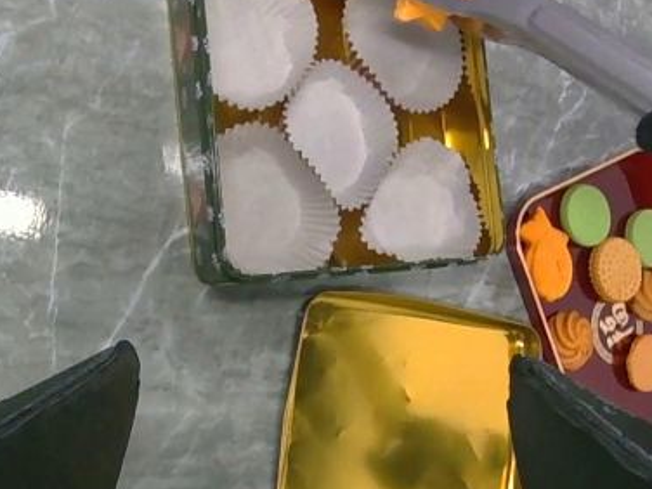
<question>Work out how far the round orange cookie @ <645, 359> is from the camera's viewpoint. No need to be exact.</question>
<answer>505 mm.</answer>
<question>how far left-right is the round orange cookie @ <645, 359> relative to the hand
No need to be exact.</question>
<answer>226 mm to the right.</answer>
